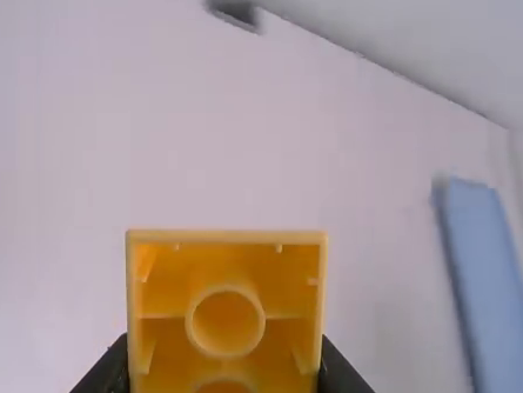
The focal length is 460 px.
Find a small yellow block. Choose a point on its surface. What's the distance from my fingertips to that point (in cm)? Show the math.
Where the fingertips would meet: at (218, 359), depth ≈ 9.5 cm
Small yellow block: at (225, 305), depth ≈ 8.1 cm
Forward = object depth − fingertip depth = 8.1 − 9.5 = -1.4 cm
Right of the fingertips ≈ 0.1 cm
Down from the fingertips ≈ -1.5 cm
Straight-line distance = √(forward² + right² + down²) = √((-1.4)² + 0.1² + (-1.5)²) = 2.1 cm
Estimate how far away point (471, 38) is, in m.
0.574
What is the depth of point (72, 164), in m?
0.256
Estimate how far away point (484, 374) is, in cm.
58.4
